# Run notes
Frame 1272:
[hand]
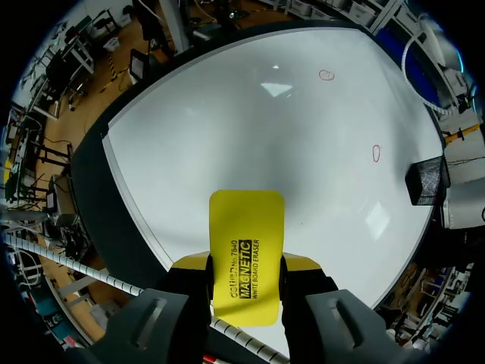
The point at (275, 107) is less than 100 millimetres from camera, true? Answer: Nope.
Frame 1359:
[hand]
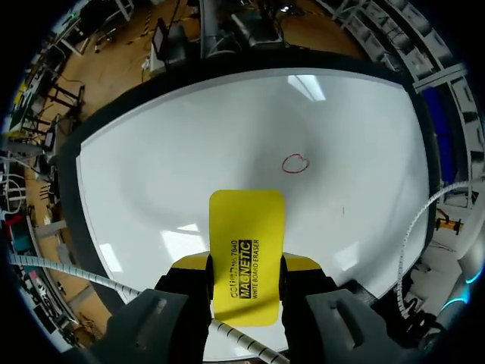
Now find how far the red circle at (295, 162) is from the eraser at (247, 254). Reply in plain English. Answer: My estimate is 156 millimetres.
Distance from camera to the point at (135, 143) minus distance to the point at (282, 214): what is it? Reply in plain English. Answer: It's 99 millimetres farther away.
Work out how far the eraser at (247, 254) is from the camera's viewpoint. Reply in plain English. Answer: Around 88 millimetres.
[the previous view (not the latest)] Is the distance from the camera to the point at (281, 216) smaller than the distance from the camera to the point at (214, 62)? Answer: Yep.
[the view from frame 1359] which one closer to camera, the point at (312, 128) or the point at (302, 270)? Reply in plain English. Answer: Should be the point at (302, 270).
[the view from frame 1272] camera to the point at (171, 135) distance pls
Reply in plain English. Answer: It's 189 millimetres away.
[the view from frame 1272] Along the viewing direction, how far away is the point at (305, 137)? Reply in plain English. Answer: Maybe 195 millimetres.
